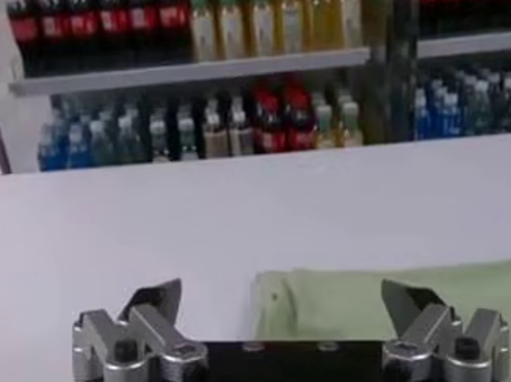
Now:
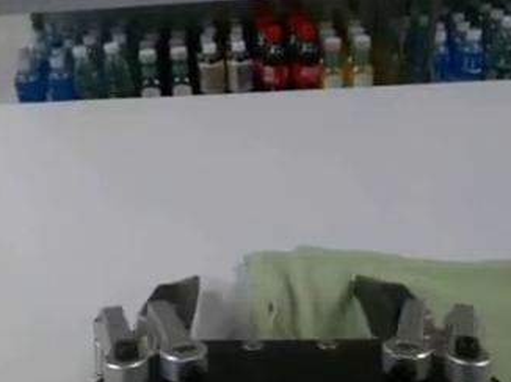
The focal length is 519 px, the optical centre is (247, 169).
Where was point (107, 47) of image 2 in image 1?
[121, 121]
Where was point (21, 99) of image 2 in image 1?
[42, 168]
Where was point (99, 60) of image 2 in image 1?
[114, 133]
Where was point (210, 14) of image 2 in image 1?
[213, 89]
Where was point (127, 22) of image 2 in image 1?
[139, 99]
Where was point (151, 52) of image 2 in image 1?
[160, 124]
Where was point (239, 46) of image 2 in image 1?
[239, 116]
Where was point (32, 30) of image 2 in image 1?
[51, 109]
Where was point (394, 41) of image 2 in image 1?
[379, 107]
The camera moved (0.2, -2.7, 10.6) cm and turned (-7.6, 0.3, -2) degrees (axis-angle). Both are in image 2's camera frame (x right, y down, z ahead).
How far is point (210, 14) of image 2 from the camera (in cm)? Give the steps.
In image 1: (213, 89)
Lens distortion: small
With the camera's turn undone = (213, 89) rotated by (7.6, -0.3, 2) degrees = (213, 15)
Parallax in x = 213 - 210 = 3 px, too small to triangulate
Estimated depth ≈ 140.5 cm
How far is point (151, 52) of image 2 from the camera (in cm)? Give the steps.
In image 1: (160, 124)
Lens distortion: small
With the camera's turn undone = (160, 124) rotated by (7.6, -0.3, 2) degrees = (158, 50)
Parallax in x = 158 - 151 = 7 px, too small to triangulate
Estimated depth ≈ 122.3 cm
